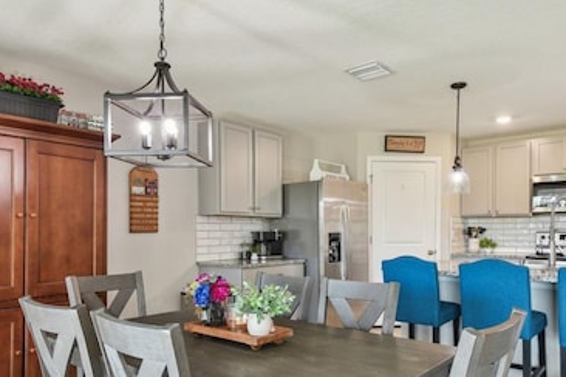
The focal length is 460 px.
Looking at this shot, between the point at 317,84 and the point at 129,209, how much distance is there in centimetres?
187

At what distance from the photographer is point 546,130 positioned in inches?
210

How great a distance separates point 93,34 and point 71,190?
3.19 ft

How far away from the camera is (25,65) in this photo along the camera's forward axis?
3351mm

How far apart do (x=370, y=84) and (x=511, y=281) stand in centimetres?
191

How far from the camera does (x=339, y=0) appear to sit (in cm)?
248

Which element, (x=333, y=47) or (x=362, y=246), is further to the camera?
(x=362, y=246)

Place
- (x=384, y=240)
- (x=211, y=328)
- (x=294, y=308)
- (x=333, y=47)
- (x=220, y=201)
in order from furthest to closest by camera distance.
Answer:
(x=384, y=240), (x=220, y=201), (x=333, y=47), (x=294, y=308), (x=211, y=328)

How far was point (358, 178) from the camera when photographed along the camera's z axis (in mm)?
5470

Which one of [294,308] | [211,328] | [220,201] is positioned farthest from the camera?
[220,201]

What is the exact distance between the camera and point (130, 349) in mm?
1204

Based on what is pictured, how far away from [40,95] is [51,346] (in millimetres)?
1796

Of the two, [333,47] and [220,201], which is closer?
[333,47]

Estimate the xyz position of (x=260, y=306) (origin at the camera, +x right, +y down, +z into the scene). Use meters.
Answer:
(-0.09, 0.48, 1.81)

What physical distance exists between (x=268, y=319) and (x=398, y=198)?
390cm

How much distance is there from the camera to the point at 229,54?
321cm

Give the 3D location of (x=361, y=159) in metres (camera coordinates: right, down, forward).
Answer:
(0.93, -0.32, 5.47)

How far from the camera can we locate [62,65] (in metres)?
3.40

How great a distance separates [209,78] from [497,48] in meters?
2.06

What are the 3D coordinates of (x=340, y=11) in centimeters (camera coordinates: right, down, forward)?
(32, -96, 260)

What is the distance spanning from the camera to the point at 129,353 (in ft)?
3.98

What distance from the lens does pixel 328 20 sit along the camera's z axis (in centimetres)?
271

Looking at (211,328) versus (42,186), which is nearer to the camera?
(211,328)
